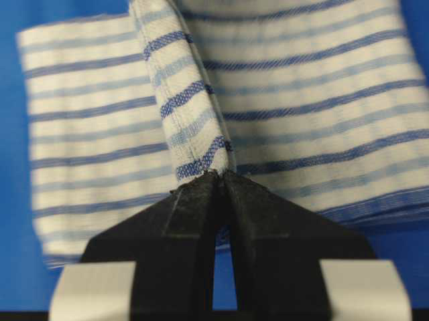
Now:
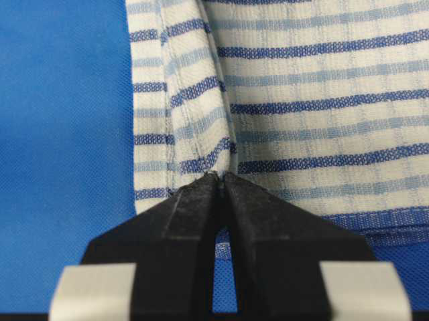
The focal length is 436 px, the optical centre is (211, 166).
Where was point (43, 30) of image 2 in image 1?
out of view
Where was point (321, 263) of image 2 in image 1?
on the gripper
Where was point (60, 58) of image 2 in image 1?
out of view
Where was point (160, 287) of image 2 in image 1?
on the gripper
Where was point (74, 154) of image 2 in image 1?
out of view
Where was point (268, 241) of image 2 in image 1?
on the gripper
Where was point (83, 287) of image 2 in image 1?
on the gripper
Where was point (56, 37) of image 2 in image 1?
out of view
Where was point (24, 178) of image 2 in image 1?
out of view
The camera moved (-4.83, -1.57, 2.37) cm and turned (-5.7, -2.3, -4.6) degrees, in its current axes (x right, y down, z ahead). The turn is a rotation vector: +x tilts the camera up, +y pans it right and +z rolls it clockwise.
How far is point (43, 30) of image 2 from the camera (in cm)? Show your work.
In image 1: out of view, so can't triangulate
Depth ≈ 23.5 cm
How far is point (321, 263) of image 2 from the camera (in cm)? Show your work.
In image 1: it moves with the camera, so can't triangulate
Depth ≈ 7.8 cm
